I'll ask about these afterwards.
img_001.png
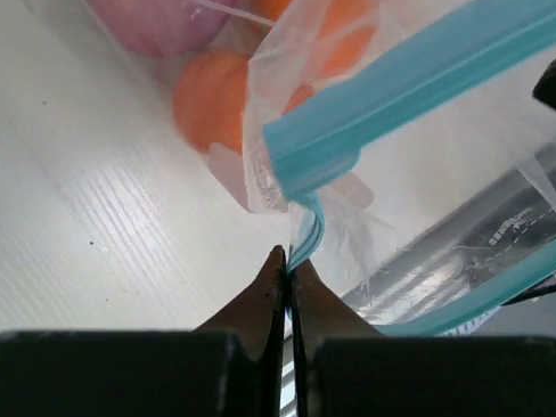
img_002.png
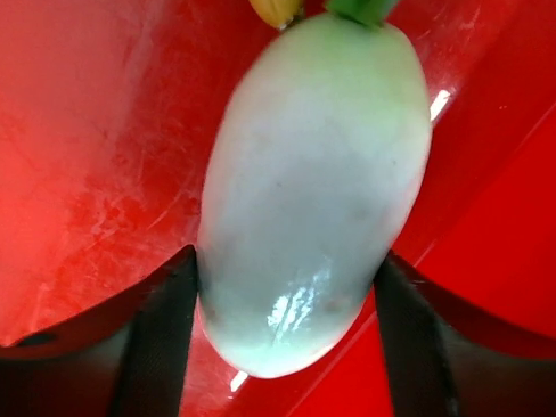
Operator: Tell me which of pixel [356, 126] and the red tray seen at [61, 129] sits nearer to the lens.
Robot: pixel [356, 126]
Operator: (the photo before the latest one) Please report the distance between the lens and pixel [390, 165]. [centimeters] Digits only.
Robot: 37.4
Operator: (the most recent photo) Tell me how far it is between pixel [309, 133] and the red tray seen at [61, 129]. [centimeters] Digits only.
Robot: 9.5
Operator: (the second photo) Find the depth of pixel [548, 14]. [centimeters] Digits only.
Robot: 12.7
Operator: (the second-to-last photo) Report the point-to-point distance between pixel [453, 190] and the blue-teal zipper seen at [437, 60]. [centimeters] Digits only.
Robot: 34.3
